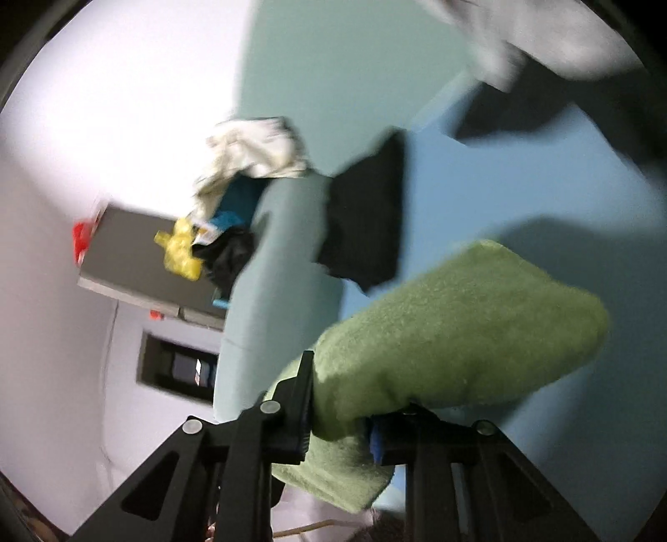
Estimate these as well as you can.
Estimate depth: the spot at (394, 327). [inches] Somewhere near 3.6 inches.
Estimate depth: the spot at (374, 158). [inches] Somewhere near 15.4 inches.
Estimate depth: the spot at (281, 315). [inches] Somewhere near 18.7 inches.
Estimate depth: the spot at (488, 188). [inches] Somewhere near 8.3 inches.
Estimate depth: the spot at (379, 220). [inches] Somewhere near 13.7 inches.
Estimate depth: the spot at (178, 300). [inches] Somewhere near 45.2 inches.
